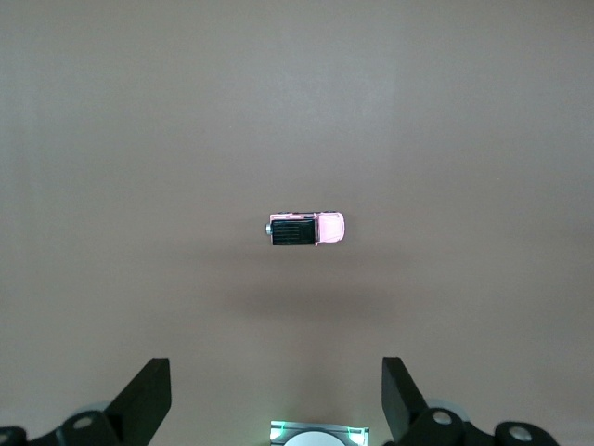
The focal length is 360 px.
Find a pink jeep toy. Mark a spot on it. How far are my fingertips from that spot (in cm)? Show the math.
Where the fingertips would meet: pixel (277, 363), depth ~ 16.4 cm
Pink jeep toy: pixel (290, 228), depth ~ 59.0 cm
Forward = object depth - fingertip depth = 59.0 - 16.4 = 42.6 cm
Right of the fingertips ~ -0.6 cm
Down from the fingertips ~ -6.1 cm
Straight-line distance = sqrt(forward**2 + right**2 + down**2) = sqrt(42.6**2 + (-0.6)**2 + (-6.1)**2) = 43.0 cm
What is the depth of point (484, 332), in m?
0.653
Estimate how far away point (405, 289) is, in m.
0.645
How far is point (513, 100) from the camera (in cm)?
57.5
